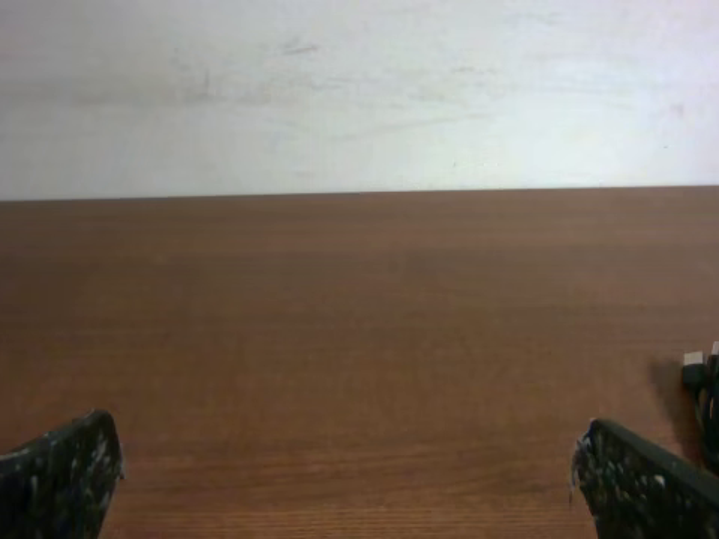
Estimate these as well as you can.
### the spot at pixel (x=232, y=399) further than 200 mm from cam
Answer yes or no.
Yes.

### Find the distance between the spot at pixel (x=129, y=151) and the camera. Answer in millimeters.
Approx. 594 mm.

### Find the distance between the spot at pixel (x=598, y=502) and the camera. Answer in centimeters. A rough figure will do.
Approx. 9 cm.

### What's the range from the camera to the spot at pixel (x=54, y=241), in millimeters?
Approx. 520 mm.

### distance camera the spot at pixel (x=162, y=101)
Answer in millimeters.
Approx. 563 mm.

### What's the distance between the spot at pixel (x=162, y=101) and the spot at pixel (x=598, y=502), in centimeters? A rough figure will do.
Approx. 60 cm.

